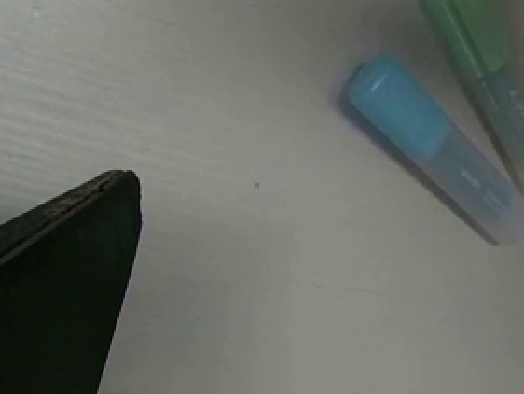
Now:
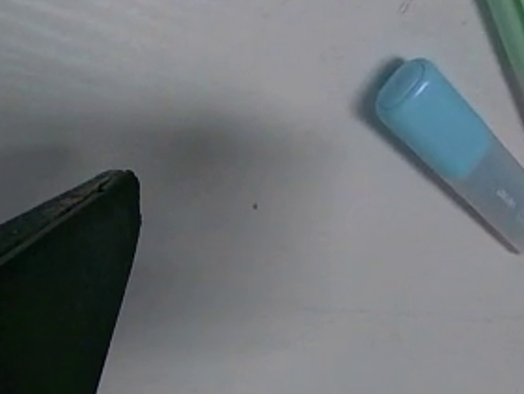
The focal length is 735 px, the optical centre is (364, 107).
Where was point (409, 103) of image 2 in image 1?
[375, 91]
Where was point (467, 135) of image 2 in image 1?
[426, 117]
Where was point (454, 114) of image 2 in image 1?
[412, 99]
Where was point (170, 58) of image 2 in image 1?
[181, 55]
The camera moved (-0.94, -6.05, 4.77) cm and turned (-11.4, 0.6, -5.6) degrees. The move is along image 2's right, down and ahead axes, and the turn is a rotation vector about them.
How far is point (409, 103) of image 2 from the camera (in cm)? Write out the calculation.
Same point in image 1: (375, 91)
Lens distortion: small
With the camera's turn undone = (375, 91) rotated by (11.4, -0.6, 5.6) degrees = (376, -57)
Parallax in y = -57 - 103 = -160 px
Pixels from centre = -57 - 107 = -164 px
Depth = (focal length * move down - pixels from centre * move ahead) / parallax = (735 * (-6.05) - (-164) * 4.77) / (-160) = (-4446.75 - (-782.28)) / (-160) = -3664.47 / (-160) = 22.9 cm
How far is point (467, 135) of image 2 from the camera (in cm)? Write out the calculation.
Same point in image 1: (426, 117)
Lens distortion: small
With the camera's turn undone = (426, 117) rotated by (11.4, -0.6, 5.6) degrees = (425, -25)
Parallax in y = -25 - 135 = -160 px
Pixels from centre = -25 - 107 = -132 px
Depth = (focal length * move down - pixels from centre * move ahead) / parallax = (735 * (-6.05) - (-132) * 4.77) / (-160) = (-4446.75 - (-629.64)) / (-160) = -3817.11 / (-160) = 23.9 cm
